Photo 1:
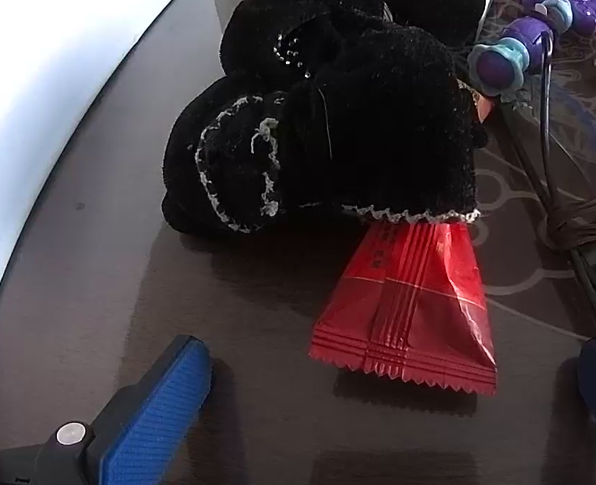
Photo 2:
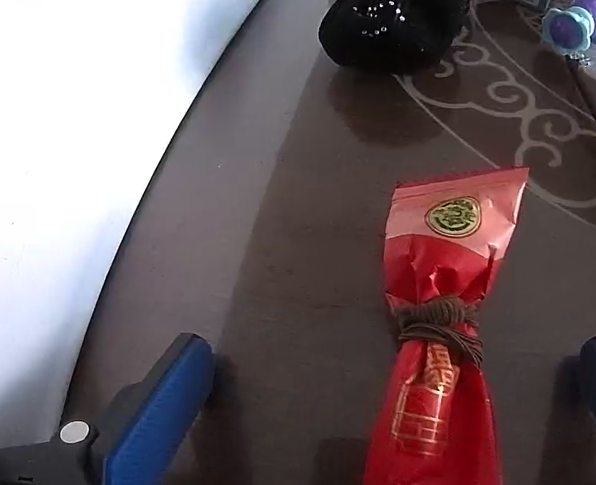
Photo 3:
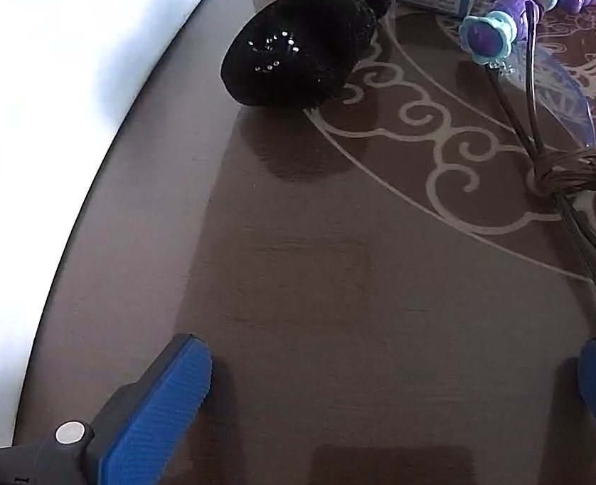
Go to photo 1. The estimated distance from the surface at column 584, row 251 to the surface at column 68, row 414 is 166 mm.
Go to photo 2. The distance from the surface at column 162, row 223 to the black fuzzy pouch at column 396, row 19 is 104 mm.
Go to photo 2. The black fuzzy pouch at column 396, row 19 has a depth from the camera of 132 mm.
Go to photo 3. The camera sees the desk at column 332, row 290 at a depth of 119 mm.
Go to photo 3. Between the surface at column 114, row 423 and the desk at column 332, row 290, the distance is 68 mm.
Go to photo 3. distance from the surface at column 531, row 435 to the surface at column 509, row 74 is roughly 138 mm
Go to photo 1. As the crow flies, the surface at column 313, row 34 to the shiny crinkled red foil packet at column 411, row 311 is 89 mm.
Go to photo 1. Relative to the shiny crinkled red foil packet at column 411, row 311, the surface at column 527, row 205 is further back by 32 mm.
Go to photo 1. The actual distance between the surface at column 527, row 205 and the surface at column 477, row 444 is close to 76 mm.
